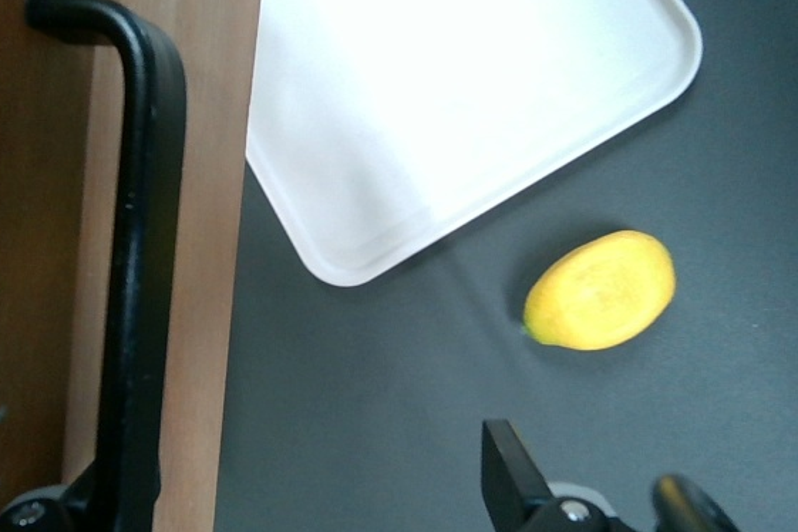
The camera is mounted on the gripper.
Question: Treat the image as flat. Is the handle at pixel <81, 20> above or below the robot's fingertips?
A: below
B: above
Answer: B

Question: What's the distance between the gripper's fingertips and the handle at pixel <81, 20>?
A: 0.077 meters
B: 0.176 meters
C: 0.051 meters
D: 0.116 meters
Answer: D

